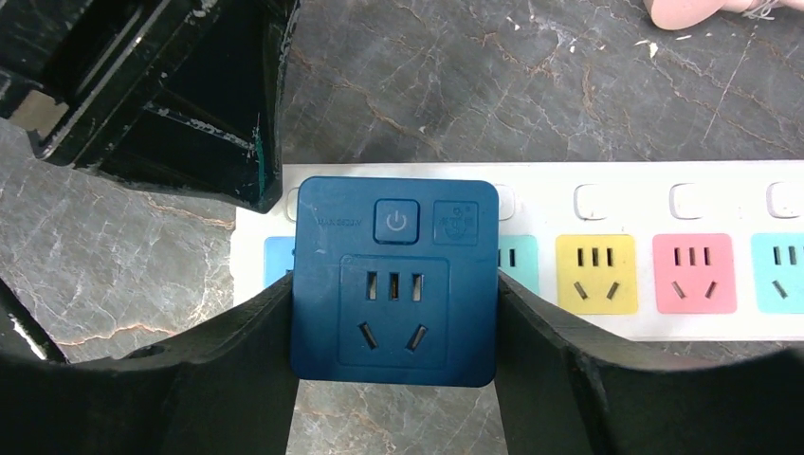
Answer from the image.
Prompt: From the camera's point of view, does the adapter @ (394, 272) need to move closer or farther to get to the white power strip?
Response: Farther.

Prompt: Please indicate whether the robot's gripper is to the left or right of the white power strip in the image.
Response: Left.

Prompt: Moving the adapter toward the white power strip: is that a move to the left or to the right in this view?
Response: Right.

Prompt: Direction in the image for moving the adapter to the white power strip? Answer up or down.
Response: Up.

